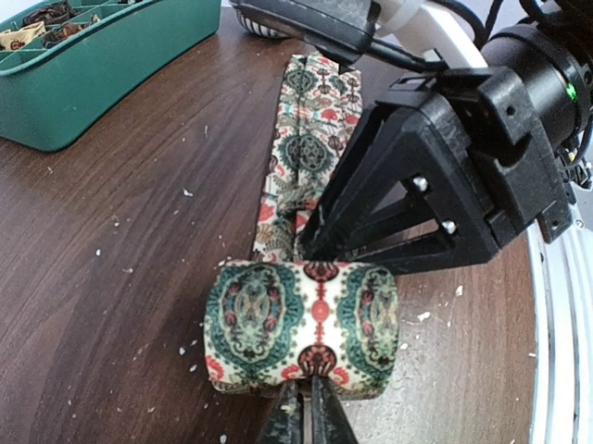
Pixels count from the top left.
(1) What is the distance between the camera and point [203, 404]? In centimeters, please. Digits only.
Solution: 12.0
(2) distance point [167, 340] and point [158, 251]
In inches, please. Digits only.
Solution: 2.0
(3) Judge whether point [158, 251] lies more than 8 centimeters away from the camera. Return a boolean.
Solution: true
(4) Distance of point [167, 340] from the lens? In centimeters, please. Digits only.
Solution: 13.4
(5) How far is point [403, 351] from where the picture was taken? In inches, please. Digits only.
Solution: 5.8
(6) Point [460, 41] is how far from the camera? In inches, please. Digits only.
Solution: 3.3
